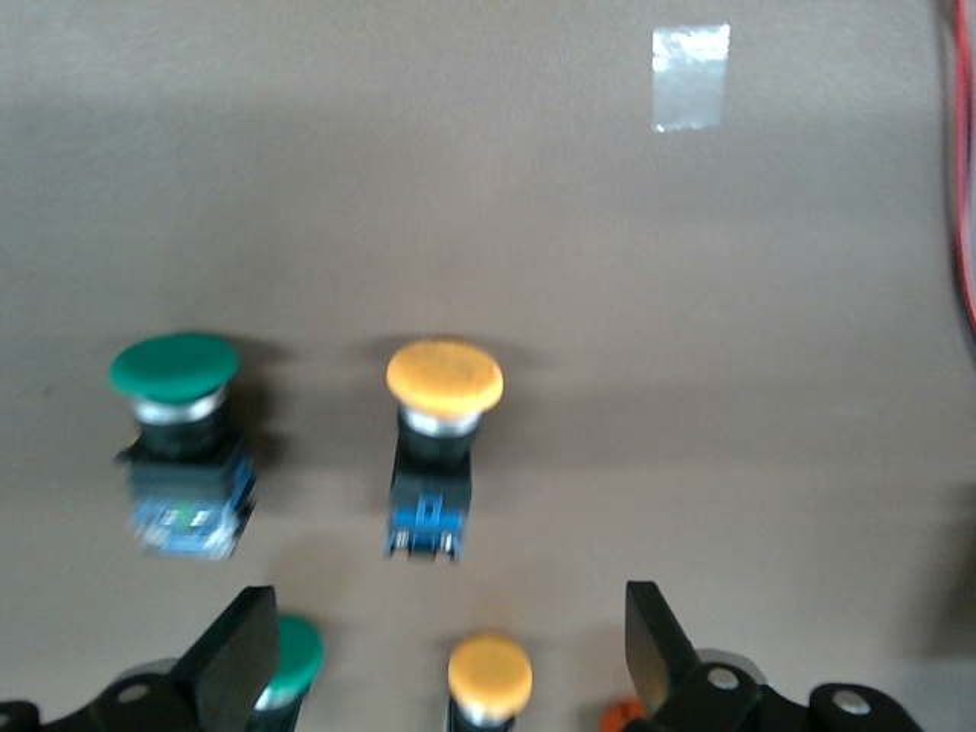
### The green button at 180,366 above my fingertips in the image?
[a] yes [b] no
[a]

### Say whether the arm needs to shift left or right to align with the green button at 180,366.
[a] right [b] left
[b]

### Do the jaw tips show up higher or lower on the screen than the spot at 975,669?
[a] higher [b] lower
[a]

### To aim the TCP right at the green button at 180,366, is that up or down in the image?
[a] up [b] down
[a]

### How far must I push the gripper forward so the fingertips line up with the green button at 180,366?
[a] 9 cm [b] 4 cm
[b]

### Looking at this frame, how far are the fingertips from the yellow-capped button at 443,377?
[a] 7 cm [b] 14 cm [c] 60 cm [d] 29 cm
[a]

